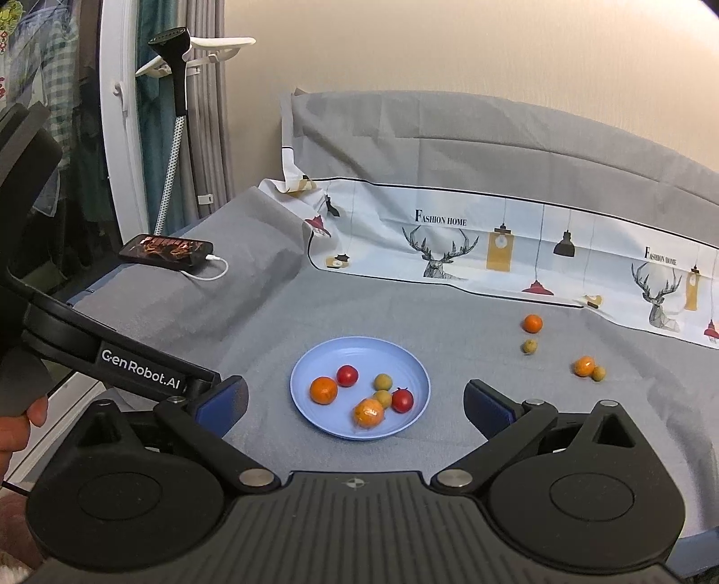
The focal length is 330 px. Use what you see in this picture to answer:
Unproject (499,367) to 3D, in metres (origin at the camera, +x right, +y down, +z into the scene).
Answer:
(0.236, 0.105, 0.512)

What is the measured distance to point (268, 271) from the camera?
604 millimetres

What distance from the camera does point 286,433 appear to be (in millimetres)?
404

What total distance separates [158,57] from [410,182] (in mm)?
786

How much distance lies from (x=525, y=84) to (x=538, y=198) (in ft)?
1.151

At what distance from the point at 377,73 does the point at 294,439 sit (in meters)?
0.938

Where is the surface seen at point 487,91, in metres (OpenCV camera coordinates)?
(0.358, -0.575, 0.730)

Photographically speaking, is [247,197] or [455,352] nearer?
[455,352]

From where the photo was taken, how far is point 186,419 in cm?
7.7

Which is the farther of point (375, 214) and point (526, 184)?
point (375, 214)

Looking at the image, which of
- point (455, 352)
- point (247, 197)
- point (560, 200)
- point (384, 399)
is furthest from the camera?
point (560, 200)

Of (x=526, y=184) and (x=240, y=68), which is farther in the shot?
(x=240, y=68)

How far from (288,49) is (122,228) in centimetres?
85.0

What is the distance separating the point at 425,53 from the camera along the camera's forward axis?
0.732m

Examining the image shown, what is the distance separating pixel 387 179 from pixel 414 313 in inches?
13.50

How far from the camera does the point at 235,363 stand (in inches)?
19.73

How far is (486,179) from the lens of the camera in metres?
0.701

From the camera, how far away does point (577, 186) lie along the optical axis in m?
0.626

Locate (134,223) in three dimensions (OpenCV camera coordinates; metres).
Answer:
(-0.806, -0.289, 1.010)

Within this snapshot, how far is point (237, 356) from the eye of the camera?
514mm

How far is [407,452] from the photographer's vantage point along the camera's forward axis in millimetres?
382

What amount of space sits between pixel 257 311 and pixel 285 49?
0.863 m

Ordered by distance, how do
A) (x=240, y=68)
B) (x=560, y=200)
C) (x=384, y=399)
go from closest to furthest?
(x=384, y=399) → (x=560, y=200) → (x=240, y=68)
